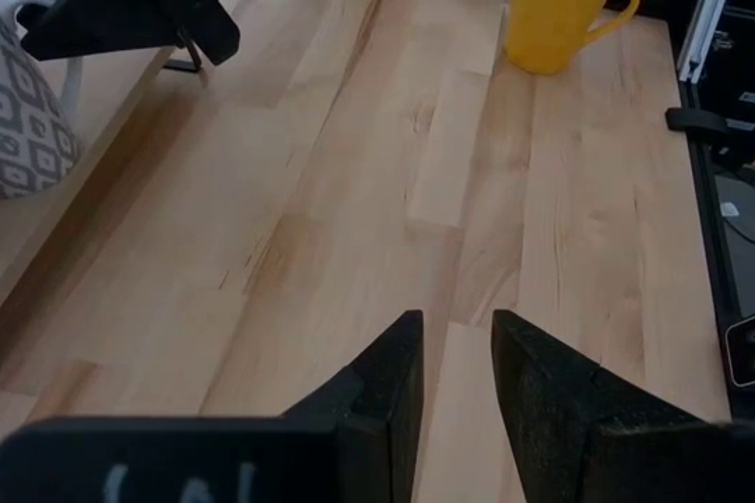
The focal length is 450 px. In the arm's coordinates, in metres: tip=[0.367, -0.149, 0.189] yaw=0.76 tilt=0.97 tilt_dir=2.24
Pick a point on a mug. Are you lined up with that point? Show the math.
Mug: at (25, 148)
Where the gripper would land if it went straight down: (398, 472)
Offset right in the image ≈ -0.228 m
Offset up in the image ≈ 0.151 m
Image right, in the arm's axes = (cos(yaw), sin(yaw)) = (cos(0.76), sin(0.76)) = (0.725, 0.689)
Image up, in the arm's axes = (-sin(yaw), cos(yaw)) = (-0.689, 0.725)
Move = offset right × image right + offset up × image up = -0.228 × (0.725, 0.689) + 0.151 × (-0.689, 0.725) = (-0.269, -0.048) m
Target = tip + move = (0.367, -0.149) + (-0.269, -0.048) = (0.098, -0.197) m
Length of the move = √((-0.269)² + (-0.048)²) = 0.273 m
Lined up (within 0.02 m)? 0.273 ≥ 0.02, so no
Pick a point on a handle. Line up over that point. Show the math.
Handle: at (597, 34)
Where the gripper would land if it went straight down: (398, 472)
Offset right in the image ≈ 0.175 m
Offset up in the image ≈ 0.380 m
Image right, in the arm's axes = (cos(yaw), sin(yaw)) = (cos(0.76), sin(0.76)) = (0.725, 0.689)
Image up, in the arm's axes = (-sin(yaw), cos(yaw)) = (-0.689, 0.725)
Move = offset right × image right + offset up × image up = 0.175 × (0.725, 0.689) + 0.380 × (-0.689, 0.725) = (-0.135, 0.396) m
Target = tip + move = (0.367, -0.149) + (-0.135, 0.396) = (0.232, 0.247) m
Length of the move = √((-0.135)² + 0.396²) = 0.418 m
Lined up already (within 0.02 m)? 0.418 ≥ 0.02, so no
